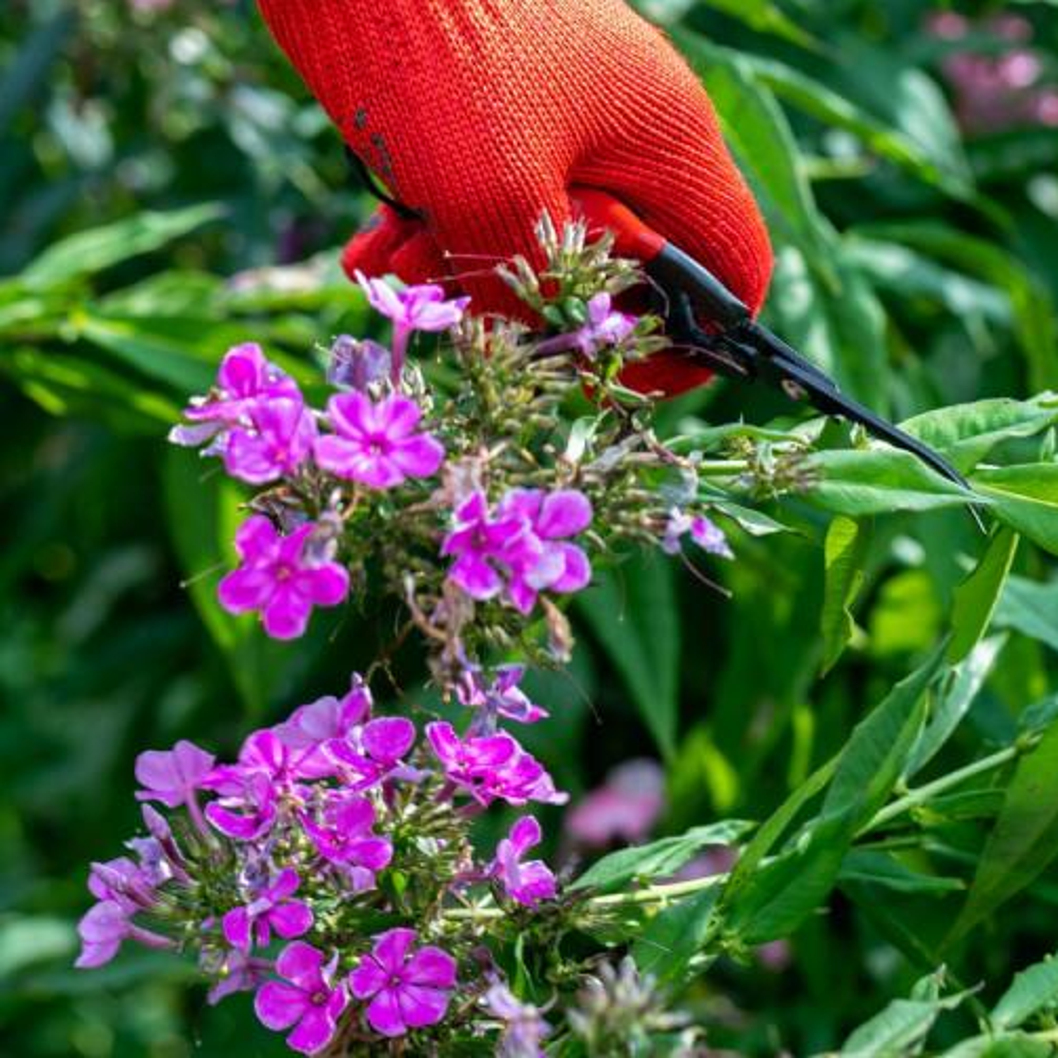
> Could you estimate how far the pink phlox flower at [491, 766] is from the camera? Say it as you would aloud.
seventy centimetres
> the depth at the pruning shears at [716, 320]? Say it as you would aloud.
seventy-seven centimetres
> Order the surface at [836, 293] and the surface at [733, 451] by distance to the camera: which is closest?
the surface at [733, 451]
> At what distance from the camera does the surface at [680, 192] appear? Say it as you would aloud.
seventy-nine centimetres
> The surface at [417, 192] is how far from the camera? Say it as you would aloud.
seventy-seven centimetres
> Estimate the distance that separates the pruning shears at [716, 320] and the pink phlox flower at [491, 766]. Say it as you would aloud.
thirteen centimetres
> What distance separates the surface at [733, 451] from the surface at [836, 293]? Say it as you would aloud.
twenty-five centimetres
